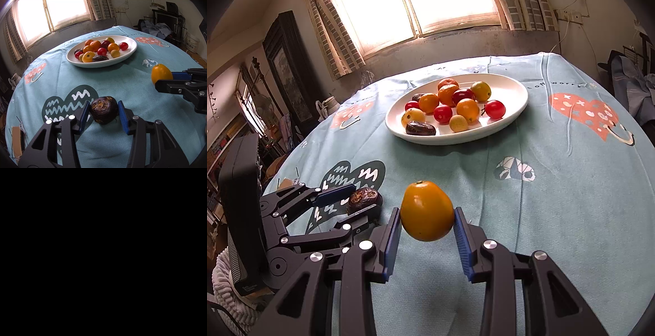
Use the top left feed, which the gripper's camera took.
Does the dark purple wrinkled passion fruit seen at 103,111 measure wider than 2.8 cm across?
Yes

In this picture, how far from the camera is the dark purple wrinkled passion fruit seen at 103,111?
Looks like 4.2 in.

